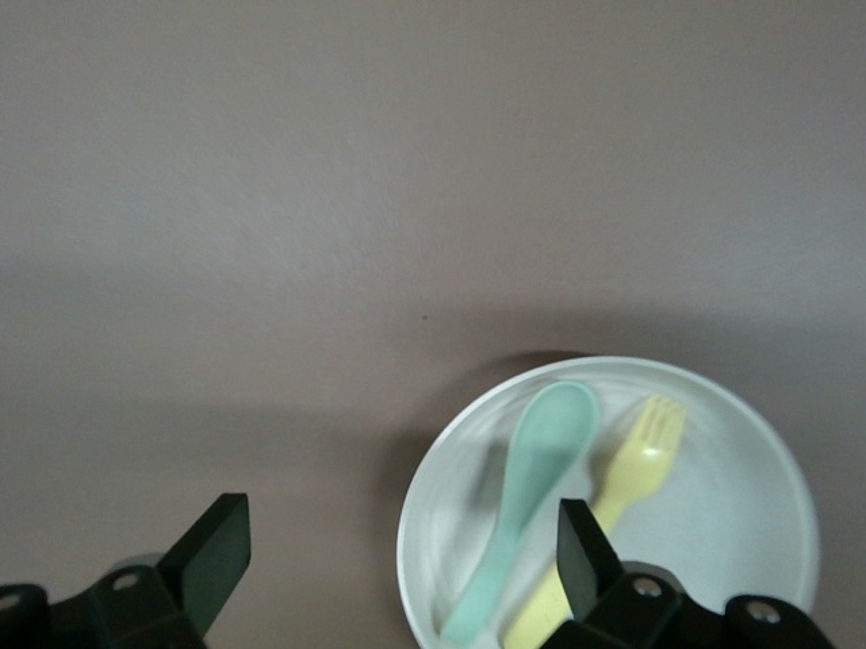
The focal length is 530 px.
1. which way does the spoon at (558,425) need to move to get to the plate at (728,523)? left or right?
right
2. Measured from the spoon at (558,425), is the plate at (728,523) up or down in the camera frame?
down
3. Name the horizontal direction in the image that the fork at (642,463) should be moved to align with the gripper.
left
